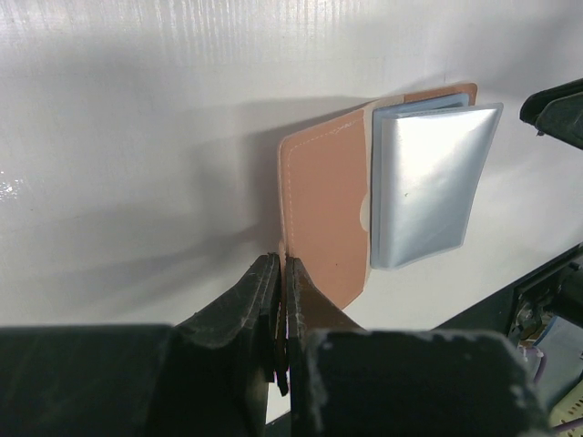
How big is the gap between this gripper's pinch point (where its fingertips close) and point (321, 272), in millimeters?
30

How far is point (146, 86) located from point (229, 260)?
8.3 cm

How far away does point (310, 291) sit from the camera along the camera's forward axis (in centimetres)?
10.0

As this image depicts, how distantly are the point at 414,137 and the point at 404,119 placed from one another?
0.038 ft

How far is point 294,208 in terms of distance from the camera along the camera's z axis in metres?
0.146

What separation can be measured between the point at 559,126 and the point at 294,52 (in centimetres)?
12.3

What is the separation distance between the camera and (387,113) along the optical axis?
17.9cm

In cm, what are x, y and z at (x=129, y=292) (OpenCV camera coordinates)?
(-7.0, 3.0, 14.9)

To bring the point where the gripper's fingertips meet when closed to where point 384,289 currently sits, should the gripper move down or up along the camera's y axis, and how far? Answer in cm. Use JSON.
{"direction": "down", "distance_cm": 3.0}

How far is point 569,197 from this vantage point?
35.7cm

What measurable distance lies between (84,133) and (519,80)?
0.861 feet

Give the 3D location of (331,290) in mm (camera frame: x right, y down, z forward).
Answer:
(18, 36, 184)

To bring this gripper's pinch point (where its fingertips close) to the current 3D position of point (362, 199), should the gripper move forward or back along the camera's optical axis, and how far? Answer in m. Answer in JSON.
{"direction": "forward", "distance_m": 0.035}

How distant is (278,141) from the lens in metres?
0.160

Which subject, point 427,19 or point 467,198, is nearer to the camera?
point 427,19

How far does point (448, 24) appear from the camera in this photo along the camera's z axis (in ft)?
0.617

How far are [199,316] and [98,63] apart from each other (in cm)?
9.0

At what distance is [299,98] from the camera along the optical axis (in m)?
0.158

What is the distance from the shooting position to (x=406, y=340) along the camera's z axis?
0.033m

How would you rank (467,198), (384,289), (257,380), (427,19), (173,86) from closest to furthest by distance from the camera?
(257,380) < (173,86) < (427,19) < (467,198) < (384,289)

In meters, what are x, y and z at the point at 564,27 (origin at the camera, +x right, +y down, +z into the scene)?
(0.186, -0.134, 0.244)

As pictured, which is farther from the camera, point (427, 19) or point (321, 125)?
point (427, 19)

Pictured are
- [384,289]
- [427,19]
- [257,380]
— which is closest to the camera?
[257,380]

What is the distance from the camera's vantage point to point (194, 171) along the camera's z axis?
145 millimetres

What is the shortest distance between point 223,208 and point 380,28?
112mm

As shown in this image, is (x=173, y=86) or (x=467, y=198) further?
(x=467, y=198)

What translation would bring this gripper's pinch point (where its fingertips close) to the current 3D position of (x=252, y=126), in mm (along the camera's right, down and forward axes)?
(-14, -57, 2)
